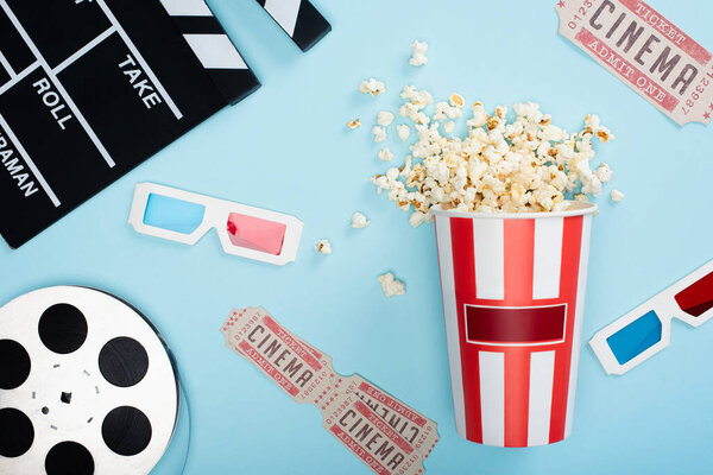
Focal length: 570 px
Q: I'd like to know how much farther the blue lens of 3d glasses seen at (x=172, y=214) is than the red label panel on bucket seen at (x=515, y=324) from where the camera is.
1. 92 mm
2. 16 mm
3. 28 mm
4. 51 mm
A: 1
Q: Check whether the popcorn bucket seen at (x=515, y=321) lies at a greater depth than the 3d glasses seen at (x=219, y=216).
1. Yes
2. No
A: 2
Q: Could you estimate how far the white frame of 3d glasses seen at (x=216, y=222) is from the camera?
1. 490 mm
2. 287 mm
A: 1
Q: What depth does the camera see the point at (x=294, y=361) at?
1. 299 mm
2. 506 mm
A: 2
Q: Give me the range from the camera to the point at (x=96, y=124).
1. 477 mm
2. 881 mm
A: 1
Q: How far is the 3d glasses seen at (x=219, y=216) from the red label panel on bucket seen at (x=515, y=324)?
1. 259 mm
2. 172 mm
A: 1
